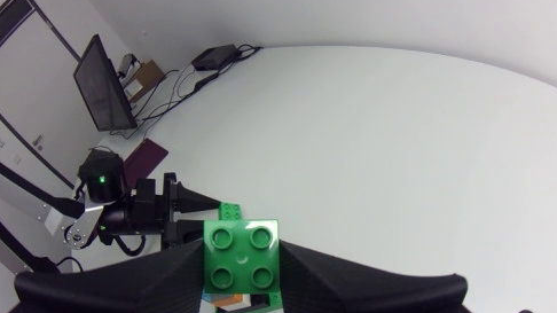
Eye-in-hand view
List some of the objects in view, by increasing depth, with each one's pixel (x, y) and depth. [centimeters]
1. dark red notebook: [149, 154]; 78.5 cm
2. black computer monitor: [96, 79]; 87.8 cm
3. cardboard box: [148, 75]; 208.2 cm

